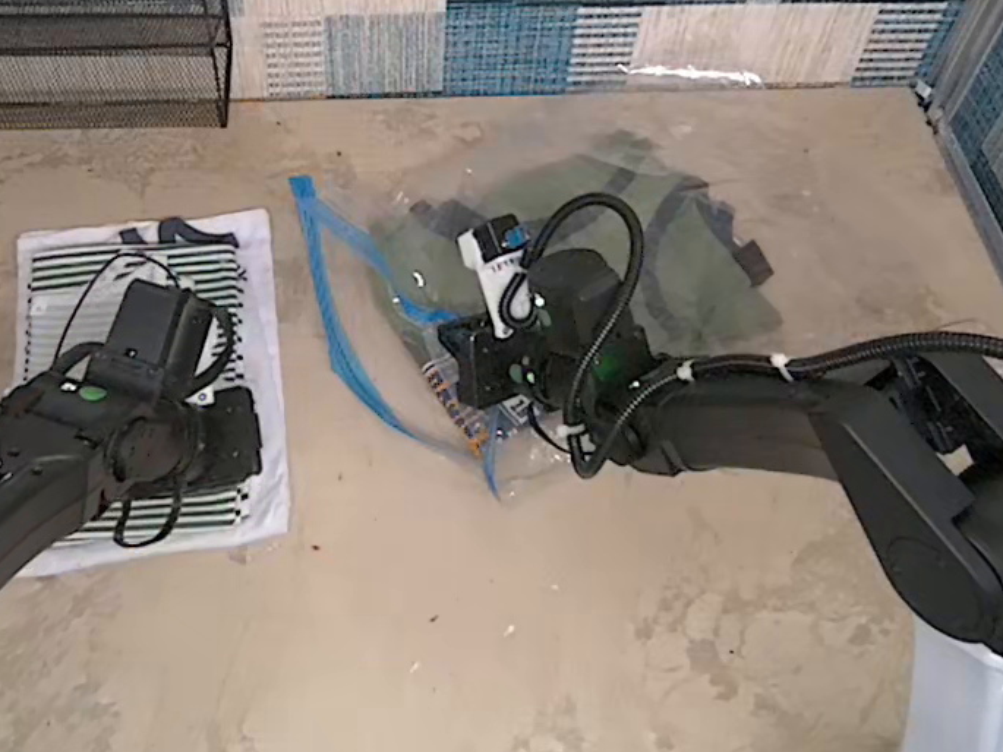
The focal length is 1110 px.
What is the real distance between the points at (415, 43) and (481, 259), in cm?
39.1
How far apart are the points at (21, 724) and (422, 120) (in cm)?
70.4
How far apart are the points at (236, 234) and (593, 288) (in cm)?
44.5
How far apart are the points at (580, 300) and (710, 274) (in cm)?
35.4
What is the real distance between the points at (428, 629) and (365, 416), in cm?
19.0
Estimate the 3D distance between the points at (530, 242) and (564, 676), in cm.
33.4
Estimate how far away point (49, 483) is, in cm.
57.3
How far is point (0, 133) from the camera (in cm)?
122.1
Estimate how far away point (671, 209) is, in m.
1.104
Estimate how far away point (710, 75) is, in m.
1.245
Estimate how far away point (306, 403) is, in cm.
98.7
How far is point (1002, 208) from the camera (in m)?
1.168
